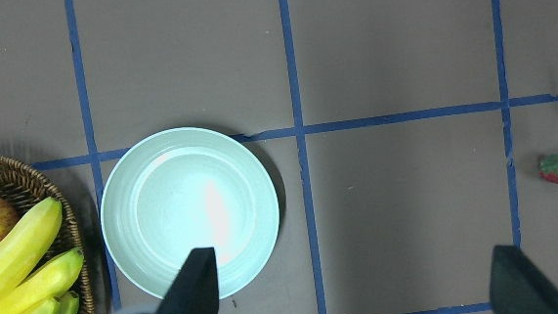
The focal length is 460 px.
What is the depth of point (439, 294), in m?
0.541
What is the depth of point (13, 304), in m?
0.462
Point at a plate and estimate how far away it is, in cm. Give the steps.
Location: (188, 189)
Endpoints: (101, 212), (278, 212)
Size in the image = 278 − 101 = 177 px
Physical size ≈ 19.4 cm
Distance from the camera = focal length × physical size ÷ size in the image = 460 × 19.4 ÷ 177 = 50.4 cm
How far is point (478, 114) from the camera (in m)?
0.524
